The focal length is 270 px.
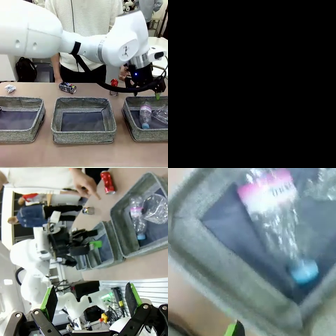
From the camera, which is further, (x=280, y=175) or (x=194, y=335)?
(x=194, y=335)

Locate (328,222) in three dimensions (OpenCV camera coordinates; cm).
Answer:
(9.3, -3.6, 32.0)

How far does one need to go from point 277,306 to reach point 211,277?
8.7 centimetres

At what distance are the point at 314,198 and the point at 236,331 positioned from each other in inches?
8.90

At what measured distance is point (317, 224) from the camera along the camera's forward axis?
0.319 metres

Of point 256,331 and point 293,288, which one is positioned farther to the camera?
point 293,288

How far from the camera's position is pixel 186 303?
32.2 centimetres

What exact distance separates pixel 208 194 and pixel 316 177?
0.422 ft

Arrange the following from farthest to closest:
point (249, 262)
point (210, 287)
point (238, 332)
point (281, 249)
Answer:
point (249, 262) → point (281, 249) → point (210, 287) → point (238, 332)

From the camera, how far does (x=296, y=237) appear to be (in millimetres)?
318

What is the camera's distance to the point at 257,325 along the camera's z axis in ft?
0.842

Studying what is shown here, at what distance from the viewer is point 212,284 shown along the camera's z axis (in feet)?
0.835

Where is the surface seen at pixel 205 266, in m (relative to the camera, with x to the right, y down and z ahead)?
(-0.053, 0.016, 0.301)

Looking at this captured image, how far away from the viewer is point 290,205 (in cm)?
27.0

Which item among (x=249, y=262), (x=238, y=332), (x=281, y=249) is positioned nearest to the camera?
(x=238, y=332)

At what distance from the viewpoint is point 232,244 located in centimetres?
31.1

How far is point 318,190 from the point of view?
31.4cm

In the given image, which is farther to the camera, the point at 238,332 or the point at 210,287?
the point at 210,287

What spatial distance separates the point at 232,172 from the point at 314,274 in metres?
0.147

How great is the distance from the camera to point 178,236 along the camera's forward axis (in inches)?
11.60

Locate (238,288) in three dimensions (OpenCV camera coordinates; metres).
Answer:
(-0.016, 0.042, 0.311)

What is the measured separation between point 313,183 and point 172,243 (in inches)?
6.97

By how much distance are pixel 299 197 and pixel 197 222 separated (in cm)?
12.2
